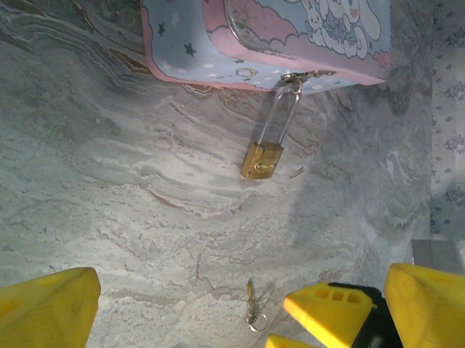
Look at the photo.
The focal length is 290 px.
Operator: What lateral correction lines the TCP up with the padlock at <261, 159>?
Robot: From here, 16 millimeters right.
Operator: Forward distance along the gripper's axis, fingertips to the padlock at <261, 159>?
Robot: 122 millimeters more.
